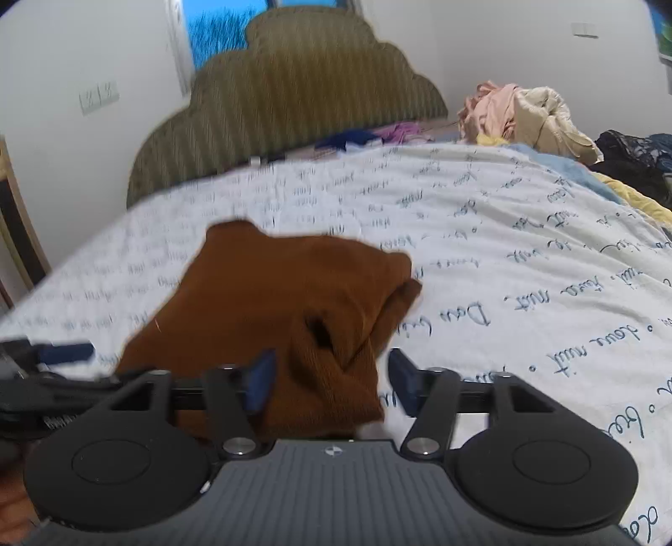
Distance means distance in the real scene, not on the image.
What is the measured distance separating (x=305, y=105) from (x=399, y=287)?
144.4 cm

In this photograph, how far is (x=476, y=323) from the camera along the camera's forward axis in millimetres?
214

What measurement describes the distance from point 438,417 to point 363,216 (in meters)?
0.38

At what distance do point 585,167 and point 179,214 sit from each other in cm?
81.3

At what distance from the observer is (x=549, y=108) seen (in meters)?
0.64

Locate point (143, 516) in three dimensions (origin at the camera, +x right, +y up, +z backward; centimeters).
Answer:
(-3.0, -3.7, -3.3)

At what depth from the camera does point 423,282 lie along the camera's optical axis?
270 millimetres

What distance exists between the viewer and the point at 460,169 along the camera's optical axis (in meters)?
0.49

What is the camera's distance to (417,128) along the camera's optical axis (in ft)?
3.69

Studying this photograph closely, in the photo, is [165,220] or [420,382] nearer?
[420,382]

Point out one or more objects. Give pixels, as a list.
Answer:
- garment [269,303]

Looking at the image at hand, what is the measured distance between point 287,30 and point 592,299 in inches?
63.24

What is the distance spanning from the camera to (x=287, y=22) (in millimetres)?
1123

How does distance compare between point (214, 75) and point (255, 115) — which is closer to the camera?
point (214, 75)

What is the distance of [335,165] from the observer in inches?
25.56

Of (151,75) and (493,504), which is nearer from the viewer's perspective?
(493,504)

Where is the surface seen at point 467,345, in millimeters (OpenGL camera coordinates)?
(93, -44, -200)

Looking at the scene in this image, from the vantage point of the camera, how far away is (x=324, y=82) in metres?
1.36
